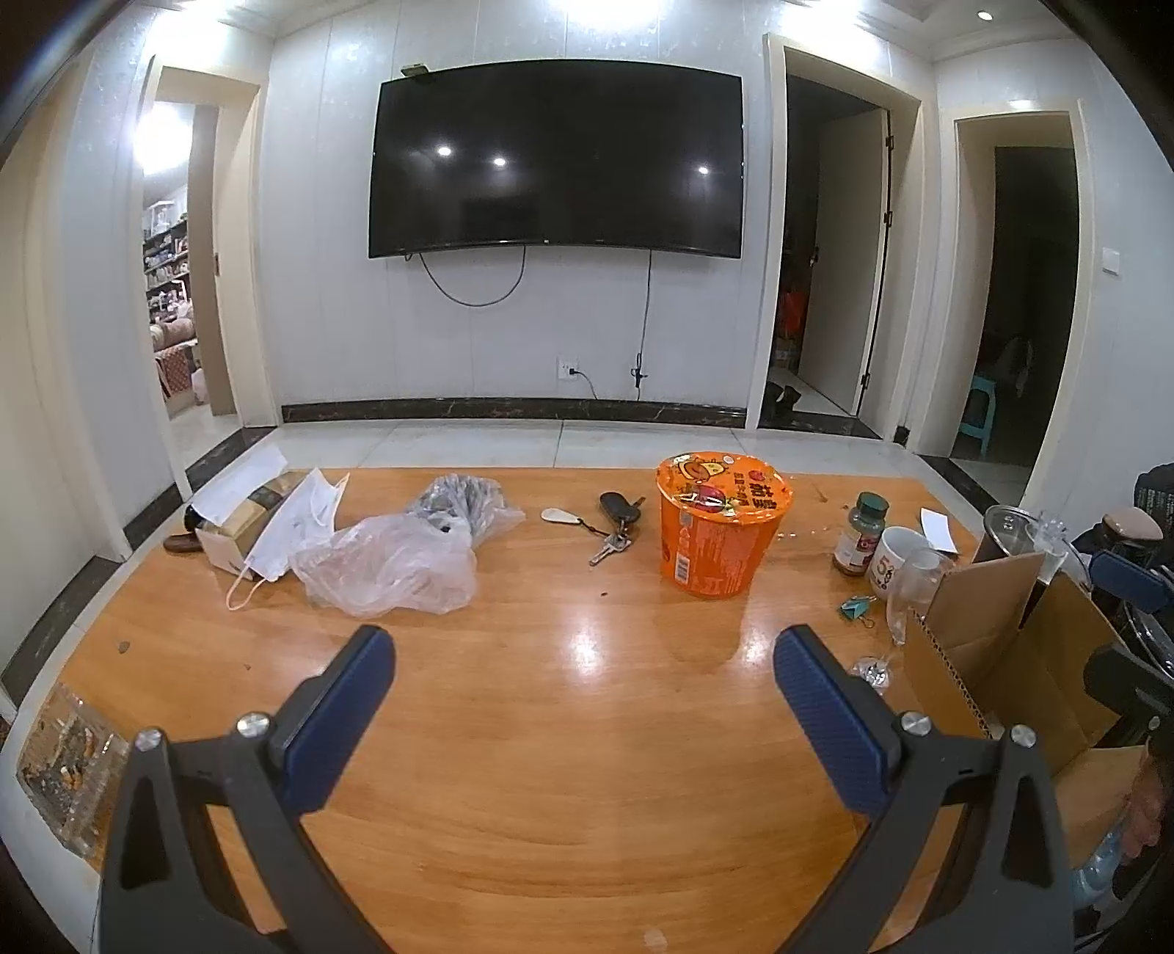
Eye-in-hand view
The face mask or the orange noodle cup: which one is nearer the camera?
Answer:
The orange noodle cup.
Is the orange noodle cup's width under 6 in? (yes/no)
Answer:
Yes.
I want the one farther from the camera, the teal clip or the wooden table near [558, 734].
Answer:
The teal clip.
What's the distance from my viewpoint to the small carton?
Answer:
16.6 in.
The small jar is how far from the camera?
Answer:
17.3 in.
